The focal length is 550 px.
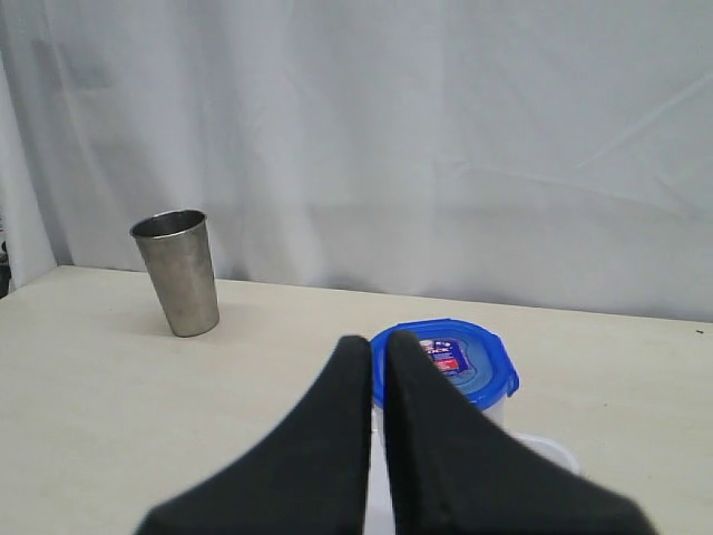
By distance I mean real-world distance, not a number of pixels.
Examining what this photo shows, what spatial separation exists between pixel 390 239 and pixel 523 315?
0.191 meters

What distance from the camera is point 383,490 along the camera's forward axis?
1.484 feet

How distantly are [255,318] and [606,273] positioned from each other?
0.437m

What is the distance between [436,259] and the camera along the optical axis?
2.339ft

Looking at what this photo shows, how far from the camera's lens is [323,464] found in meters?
0.066

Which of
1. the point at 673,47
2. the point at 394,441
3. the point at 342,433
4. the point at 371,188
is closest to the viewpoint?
the point at 342,433

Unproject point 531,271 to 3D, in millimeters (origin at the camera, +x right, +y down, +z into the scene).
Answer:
(216, 32, 674)

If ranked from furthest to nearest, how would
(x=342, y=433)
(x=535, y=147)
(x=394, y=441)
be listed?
(x=535, y=147) → (x=394, y=441) → (x=342, y=433)

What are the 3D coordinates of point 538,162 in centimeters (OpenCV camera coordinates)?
(20.4, -9.3, 61.3)

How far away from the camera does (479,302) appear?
70.2 cm

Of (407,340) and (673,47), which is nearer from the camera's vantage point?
(407,340)

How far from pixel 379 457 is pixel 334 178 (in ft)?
1.162

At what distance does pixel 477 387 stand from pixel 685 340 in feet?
1.362

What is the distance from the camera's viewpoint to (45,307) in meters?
0.815

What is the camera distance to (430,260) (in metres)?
0.716

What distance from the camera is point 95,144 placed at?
2.654ft

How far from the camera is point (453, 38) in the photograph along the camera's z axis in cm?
58.3

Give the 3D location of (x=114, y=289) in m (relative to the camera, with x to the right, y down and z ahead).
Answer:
(-0.371, 0.067, 0.849)

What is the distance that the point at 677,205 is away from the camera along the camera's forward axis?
0.583 m

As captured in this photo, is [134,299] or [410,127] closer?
[410,127]

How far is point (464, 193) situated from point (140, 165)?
466 millimetres

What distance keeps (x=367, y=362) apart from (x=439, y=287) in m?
0.640

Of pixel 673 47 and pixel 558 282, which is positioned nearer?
pixel 673 47
